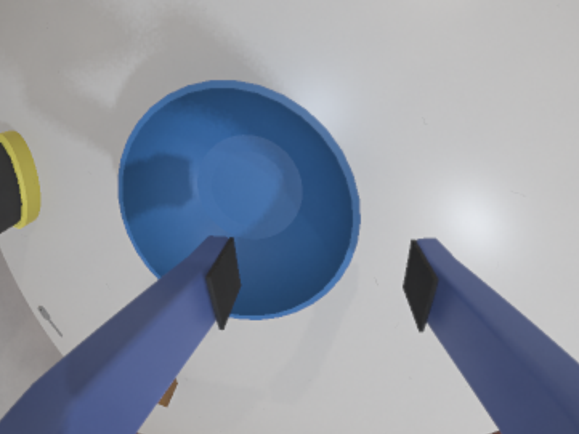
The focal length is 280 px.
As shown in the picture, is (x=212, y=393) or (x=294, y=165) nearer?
(x=294, y=165)

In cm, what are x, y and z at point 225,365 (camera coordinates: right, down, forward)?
(-6.0, 13.4, 22.6)

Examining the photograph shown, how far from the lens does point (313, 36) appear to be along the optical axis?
11.6 cm

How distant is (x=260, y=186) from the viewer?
14.7 centimetres

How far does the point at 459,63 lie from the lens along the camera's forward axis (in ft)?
0.360

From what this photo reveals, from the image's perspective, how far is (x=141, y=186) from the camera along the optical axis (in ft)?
0.417

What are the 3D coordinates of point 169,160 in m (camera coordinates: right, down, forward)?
(-0.062, -0.027, 0.134)

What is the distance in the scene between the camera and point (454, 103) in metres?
0.119

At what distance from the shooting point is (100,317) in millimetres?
231

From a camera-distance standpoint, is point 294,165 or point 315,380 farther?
point 315,380

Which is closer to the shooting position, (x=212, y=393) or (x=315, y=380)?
(x=315, y=380)

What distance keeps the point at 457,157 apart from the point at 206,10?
0.159 m

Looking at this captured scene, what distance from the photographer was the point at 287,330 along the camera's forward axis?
7.67 inches

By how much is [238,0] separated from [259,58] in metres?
0.035

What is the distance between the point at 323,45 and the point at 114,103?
0.130 meters

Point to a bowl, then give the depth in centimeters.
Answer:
(241, 192), 15.0 centimeters

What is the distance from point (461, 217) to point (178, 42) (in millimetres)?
190

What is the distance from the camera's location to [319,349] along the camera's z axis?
0.201 metres
